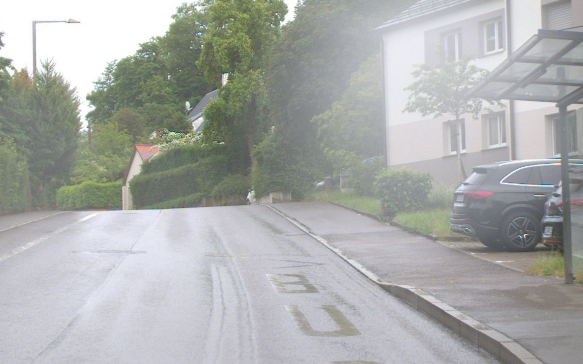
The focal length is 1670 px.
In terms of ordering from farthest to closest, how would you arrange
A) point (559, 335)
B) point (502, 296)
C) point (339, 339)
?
1. point (502, 296)
2. point (339, 339)
3. point (559, 335)

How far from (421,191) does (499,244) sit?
39.1 feet

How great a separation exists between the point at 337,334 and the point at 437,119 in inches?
1443

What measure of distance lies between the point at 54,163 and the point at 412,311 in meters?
49.0

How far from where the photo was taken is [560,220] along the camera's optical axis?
25351 mm

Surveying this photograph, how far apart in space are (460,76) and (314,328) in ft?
97.2

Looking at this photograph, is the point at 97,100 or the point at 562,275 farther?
the point at 97,100

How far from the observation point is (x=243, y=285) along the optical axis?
23057 mm

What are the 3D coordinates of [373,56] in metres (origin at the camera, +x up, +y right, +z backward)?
(4.93, 3.27, -66.13)

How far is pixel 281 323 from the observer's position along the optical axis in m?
17.5

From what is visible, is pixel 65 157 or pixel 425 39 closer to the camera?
pixel 425 39

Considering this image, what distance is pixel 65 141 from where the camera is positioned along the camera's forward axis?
220 feet

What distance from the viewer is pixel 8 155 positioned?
51.8 metres

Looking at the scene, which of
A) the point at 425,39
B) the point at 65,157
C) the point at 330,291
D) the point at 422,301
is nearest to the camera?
the point at 422,301

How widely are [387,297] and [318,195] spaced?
52.0 meters

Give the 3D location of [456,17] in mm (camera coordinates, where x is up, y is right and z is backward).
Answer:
(5059, 5106, -51682)

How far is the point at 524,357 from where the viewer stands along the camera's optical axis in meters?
13.5

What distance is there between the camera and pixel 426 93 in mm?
53225

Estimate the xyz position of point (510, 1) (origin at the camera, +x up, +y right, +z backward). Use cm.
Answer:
(529, 644, -4914)

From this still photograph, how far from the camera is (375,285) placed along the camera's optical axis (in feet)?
76.6

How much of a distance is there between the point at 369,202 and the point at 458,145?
344 centimetres

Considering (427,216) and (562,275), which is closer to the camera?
(562,275)

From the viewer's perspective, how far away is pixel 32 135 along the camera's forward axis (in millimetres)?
59552
